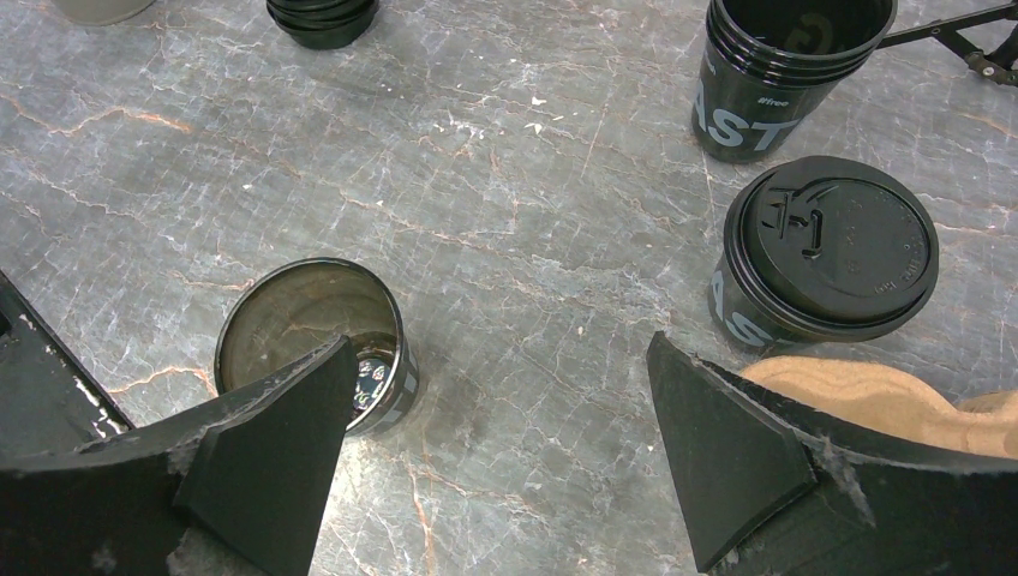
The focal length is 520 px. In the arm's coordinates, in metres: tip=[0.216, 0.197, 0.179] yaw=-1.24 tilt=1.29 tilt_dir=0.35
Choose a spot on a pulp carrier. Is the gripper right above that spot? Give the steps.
Pulp carrier: at (866, 390)
Spot straight below the gripper: (525, 431)
Error right in the image ≈ 0.154 m
Error up in the image ≈ 0.005 m
Image right, in the arm's axes = (cos(yaw), sin(yaw)) = (cos(-1.24), sin(-1.24)) = (0.325, -0.946)
Image up, in the arm's axes = (-sin(yaw), cos(yaw)) = (0.946, 0.325)
Move = error right · image right + error up · image up = 0.154 · (0.325, -0.946) + 0.005 · (0.946, 0.325) = (0.055, -0.144) m
New position = tip + move = (0.216, 0.197) + (0.055, -0.144) = (0.271, 0.053) m
Length of the move = √(0.055² + (-0.144)²) = 0.154 m
Lined up (within 0.02 m)? 0.154 ≥ 0.02, so no
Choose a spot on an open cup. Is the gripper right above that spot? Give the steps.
Open cup: at (300, 318)
Spot straight below the gripper: (525, 431)
Error right in the image ≈ -0.113 m
Error up in the image ≈ 0.048 m
Image right, in the arm's axes = (cos(yaw), sin(yaw)) = (cos(-1.24), sin(-1.24)) = (0.325, -0.946)
Image up, in the arm's axes = (-sin(yaw), cos(yaw)) = (0.946, 0.325)
Move = error right · image right + error up · image up = -0.113 · (0.325, -0.946) + 0.048 · (0.946, 0.325) = (0.009, 0.122) m
New position = tip + move = (0.216, 0.197) + (0.009, 0.122) = (0.225, 0.319) m
Length of the move = √(0.009² + 0.122²) = 0.122 m
Lined up (within 0.02 m)? 0.122 ≥ 0.02, so no
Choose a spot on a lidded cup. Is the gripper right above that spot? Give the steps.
Lidded cup: at (834, 246)
Spot straight below the gripper: (525, 431)
Error right in the image ≈ 0.140 m
Error up in the image ≈ 0.062 m
Image right, in the arm's axes = (cos(yaw), sin(yaw)) = (cos(-1.24), sin(-1.24)) = (0.325, -0.946)
Image up, in the arm's axes = (-sin(yaw), cos(yaw)) = (0.946, 0.325)
Move = error right · image right + error up · image up = 0.140 · (0.325, -0.946) + 0.062 · (0.946, 0.325) = (0.104, -0.112) m
New position = tip + move = (0.216, 0.197) + (0.104, -0.112) = (0.320, 0.085) m
Length of the move = √(0.104² + (-0.112)²) = 0.153 m
Lined up (within 0.02 m)? 0.153 ≥ 0.02, so no
